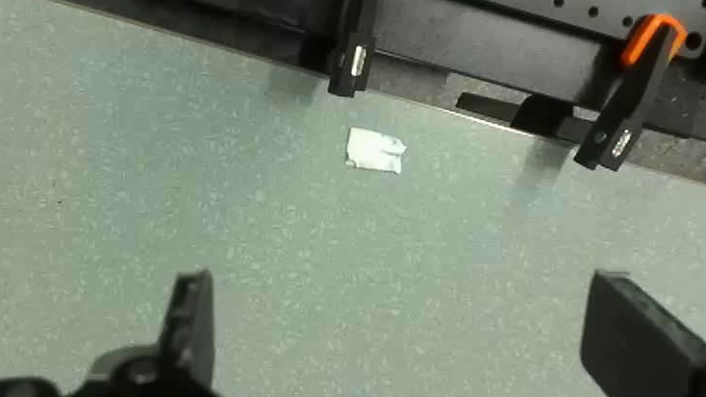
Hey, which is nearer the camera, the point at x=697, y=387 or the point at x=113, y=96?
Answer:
The point at x=697, y=387.
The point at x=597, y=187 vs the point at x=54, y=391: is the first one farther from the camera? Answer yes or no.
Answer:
Yes.
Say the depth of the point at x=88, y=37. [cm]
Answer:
Approximately 43 centimetres.
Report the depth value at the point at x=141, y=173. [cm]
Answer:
Approximately 46 centimetres.
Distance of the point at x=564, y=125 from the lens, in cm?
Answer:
Approximately 53 centimetres.
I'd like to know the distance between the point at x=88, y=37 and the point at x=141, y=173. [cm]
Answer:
Approximately 9 centimetres.
